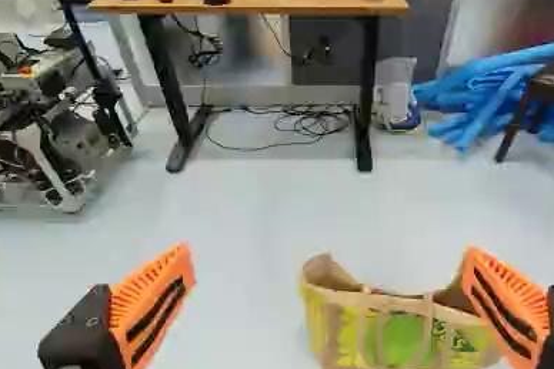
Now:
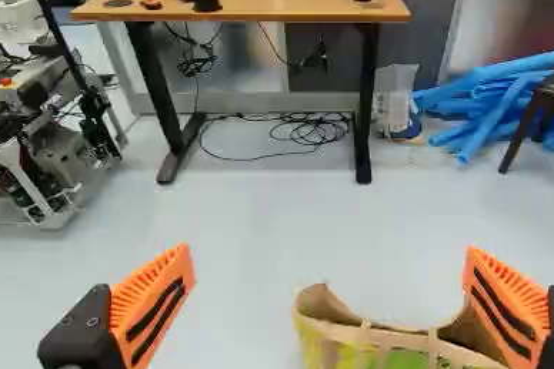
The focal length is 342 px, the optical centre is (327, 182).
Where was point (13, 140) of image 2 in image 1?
[34, 125]
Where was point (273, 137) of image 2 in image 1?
[277, 128]
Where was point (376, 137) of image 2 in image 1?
[376, 128]
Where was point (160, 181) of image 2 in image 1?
[169, 169]
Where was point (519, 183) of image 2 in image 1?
[514, 171]
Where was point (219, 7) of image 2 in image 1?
[228, 0]
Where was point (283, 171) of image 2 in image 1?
[287, 160]
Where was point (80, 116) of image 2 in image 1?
[94, 106]
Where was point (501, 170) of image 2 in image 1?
[498, 159]
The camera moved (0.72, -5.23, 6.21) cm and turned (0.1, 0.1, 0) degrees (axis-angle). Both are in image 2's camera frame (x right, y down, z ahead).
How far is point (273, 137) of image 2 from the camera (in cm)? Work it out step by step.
Match in image 1: (277, 128)
Lens distortion: small
Without the rotation = (277, 128) rotated by (-0.1, -0.1, 0) degrees = (276, 129)
Parallax in y = 129 - 137 = -8 px, too small to triangulate
Depth by eye ~ 176.4 cm
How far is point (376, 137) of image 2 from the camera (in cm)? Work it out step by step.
Match in image 1: (376, 128)
Lens distortion: small
Without the rotation = (376, 128) rotated by (-0.1, -0.1, 0) degrees = (375, 129)
Parallax in y = 129 - 137 = -8 px, too small to triangulate
Depth by eye ~ 177.2 cm
